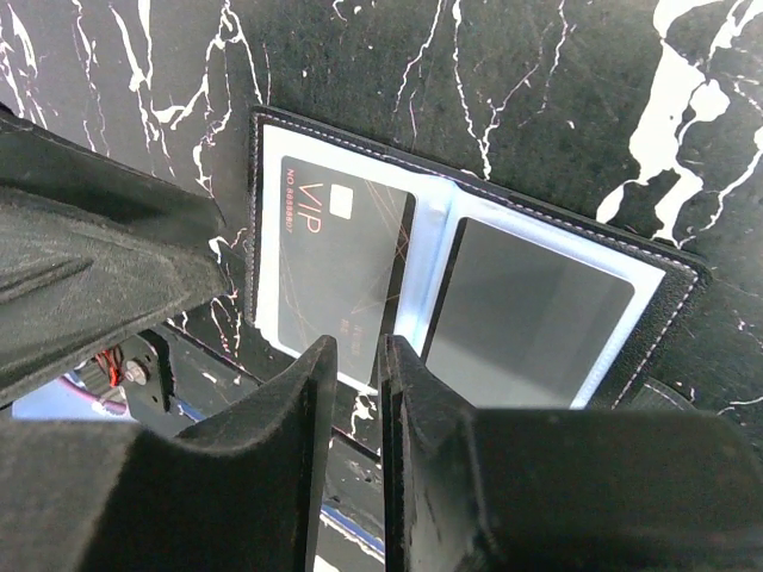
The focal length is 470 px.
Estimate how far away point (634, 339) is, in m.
0.134
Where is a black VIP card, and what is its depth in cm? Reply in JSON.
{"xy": [346, 223], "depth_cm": 16.6}
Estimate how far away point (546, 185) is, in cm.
13.7
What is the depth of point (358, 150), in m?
0.157
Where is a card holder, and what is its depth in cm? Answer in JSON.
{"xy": [461, 237], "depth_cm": 14.5}
